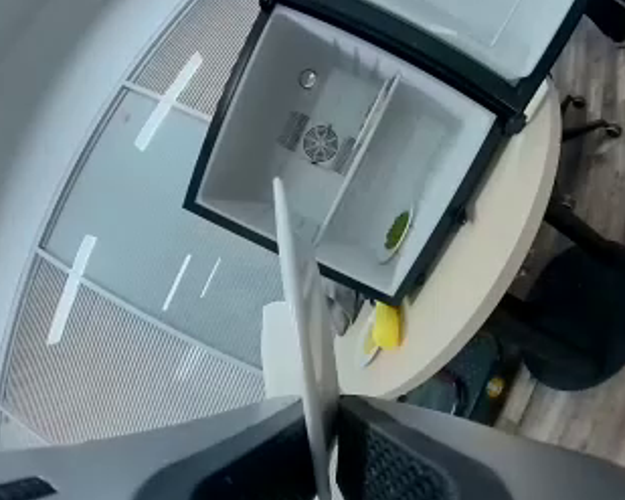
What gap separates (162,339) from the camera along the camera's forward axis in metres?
1.547

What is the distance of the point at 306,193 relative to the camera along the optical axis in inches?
29.00

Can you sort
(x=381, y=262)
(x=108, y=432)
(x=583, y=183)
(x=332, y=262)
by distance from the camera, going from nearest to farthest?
1. (x=332, y=262)
2. (x=381, y=262)
3. (x=583, y=183)
4. (x=108, y=432)

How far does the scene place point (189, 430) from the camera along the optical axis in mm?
75

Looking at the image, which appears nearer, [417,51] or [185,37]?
[417,51]

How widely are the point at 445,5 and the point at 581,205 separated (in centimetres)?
109.9

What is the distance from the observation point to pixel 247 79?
1.588ft

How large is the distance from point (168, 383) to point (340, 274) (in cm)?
146.7

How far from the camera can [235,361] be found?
1544 mm

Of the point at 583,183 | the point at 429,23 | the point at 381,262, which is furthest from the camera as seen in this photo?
the point at 583,183

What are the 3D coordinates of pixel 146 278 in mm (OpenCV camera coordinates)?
(-906, 154, 1564)

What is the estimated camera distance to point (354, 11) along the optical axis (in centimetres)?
37.8

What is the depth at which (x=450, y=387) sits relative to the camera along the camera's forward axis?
3.777ft

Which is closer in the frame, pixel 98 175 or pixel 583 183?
pixel 583 183

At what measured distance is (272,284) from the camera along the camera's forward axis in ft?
5.103

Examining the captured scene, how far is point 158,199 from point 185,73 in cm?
81.2

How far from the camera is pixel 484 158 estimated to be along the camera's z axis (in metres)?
0.470

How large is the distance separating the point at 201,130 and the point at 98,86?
0.875 meters

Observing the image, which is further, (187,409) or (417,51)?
(187,409)

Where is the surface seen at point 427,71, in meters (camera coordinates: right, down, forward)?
(0.187, -0.294, 0.440)

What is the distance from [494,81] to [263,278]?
1.346m

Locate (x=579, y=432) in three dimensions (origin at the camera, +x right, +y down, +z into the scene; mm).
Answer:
(789, 550, 642)

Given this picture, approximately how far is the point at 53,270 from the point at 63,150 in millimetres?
757
